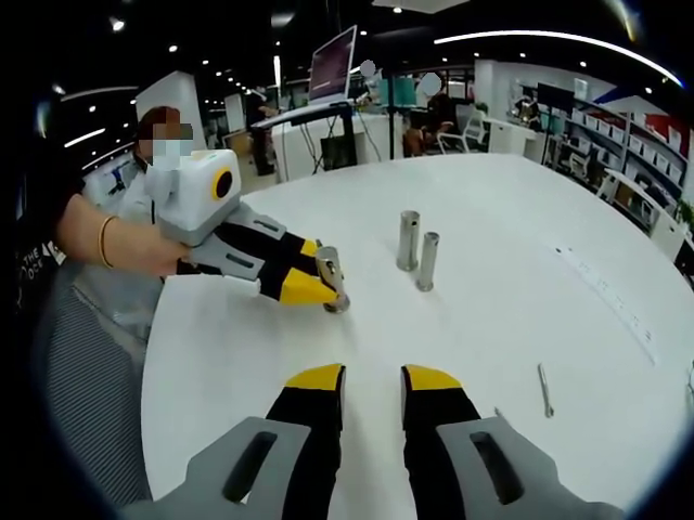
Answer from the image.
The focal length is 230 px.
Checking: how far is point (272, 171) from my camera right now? Around 312.9 cm.
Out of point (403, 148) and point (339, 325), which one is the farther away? Point (403, 148).
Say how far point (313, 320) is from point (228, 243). Around 11.1 cm.
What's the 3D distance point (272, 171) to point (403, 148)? Around 210.0 cm.
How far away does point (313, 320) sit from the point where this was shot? Around 20.8 cm.
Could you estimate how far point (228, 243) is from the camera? Around 19.3 cm.
